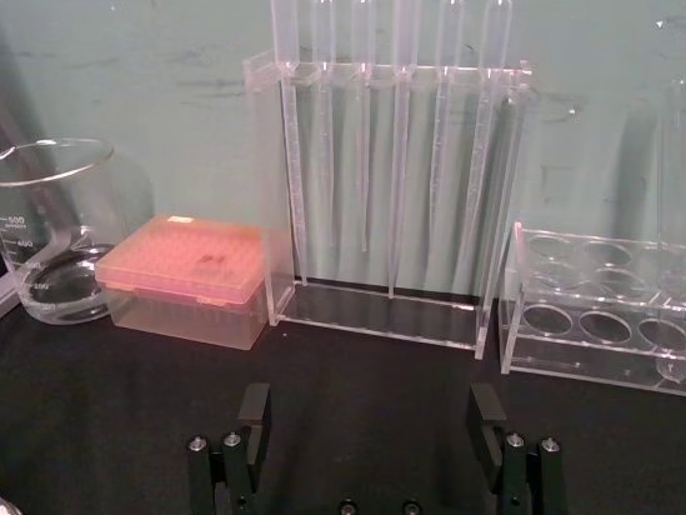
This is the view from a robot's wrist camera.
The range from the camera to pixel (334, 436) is 28 cm.
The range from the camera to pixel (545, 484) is 13 cm.
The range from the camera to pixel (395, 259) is 39 cm.
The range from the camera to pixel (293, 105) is 32 cm.
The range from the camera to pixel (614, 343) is 31 cm.
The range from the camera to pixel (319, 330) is 36 cm.
